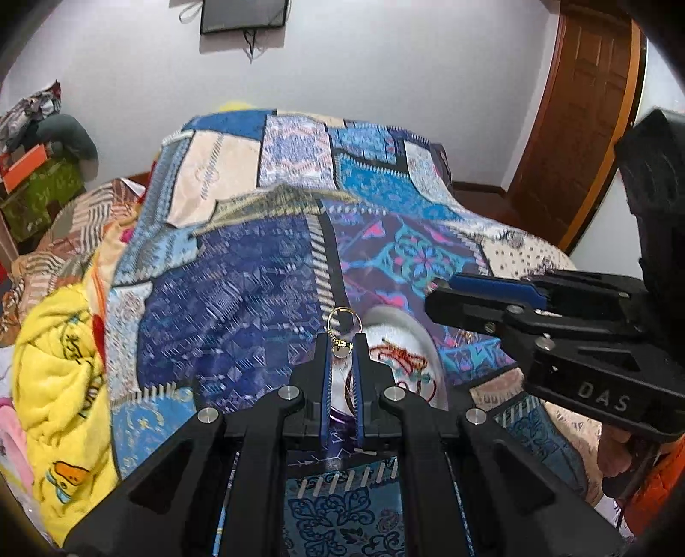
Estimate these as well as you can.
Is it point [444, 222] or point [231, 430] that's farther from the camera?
point [444, 222]
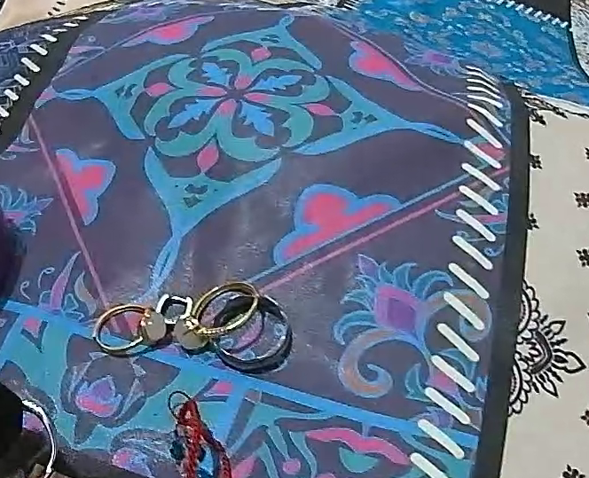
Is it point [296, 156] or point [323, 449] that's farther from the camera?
point [296, 156]
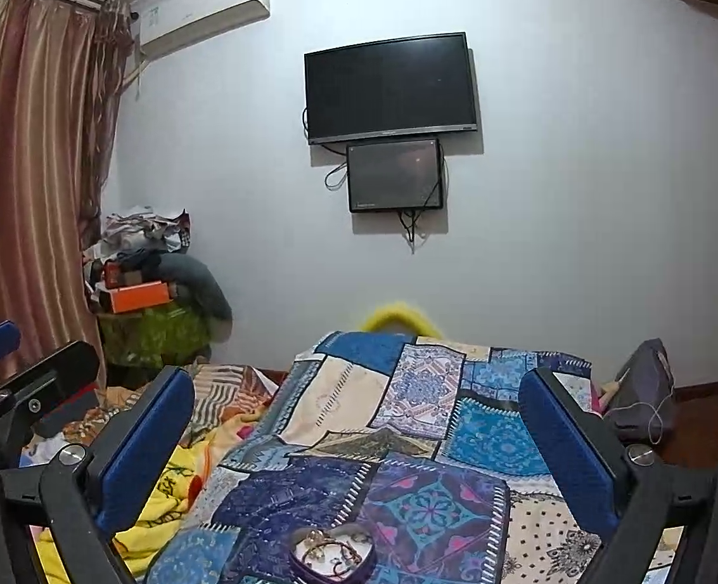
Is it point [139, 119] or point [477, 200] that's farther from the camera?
point [139, 119]
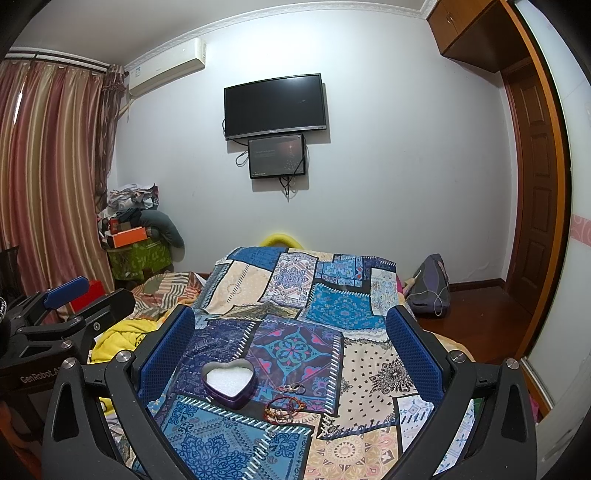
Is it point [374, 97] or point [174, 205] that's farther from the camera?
point [174, 205]
